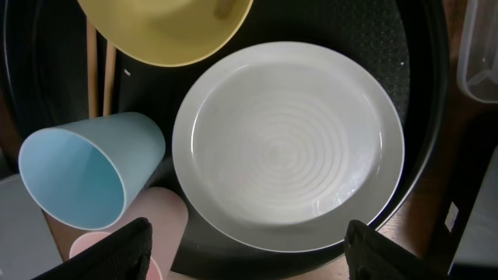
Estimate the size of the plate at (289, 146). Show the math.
True span: about 18.5 cm
Opposite edges: (173, 147), (403, 147)
Span in the image = 403 - 173 = 230 px
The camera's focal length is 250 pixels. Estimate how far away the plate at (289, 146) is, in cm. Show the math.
Distance = focal length * true span / span in the image = 250 * 18.5 / 230 = 20.1 cm
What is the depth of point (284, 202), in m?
0.241
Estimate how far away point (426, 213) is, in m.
0.230
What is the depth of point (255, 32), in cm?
19.4
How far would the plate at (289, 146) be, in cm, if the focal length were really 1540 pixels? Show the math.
Distance = focal length * true span / span in the image = 1540 * 18.5 / 230 = 123.9 cm
